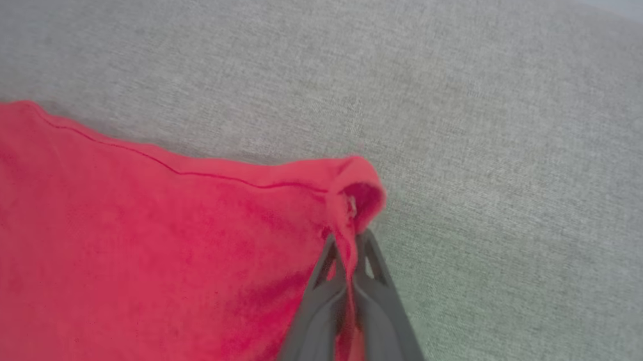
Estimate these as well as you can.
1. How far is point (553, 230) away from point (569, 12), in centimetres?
Approx. 14.6 cm
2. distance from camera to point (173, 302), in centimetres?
Approx. 13.7 cm
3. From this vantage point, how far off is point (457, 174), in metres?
Approx. 0.157 m
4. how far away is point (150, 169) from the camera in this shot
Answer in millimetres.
Approx. 150 mm
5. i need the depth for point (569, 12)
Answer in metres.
Approx. 0.189 m
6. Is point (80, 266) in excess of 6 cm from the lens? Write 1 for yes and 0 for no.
1
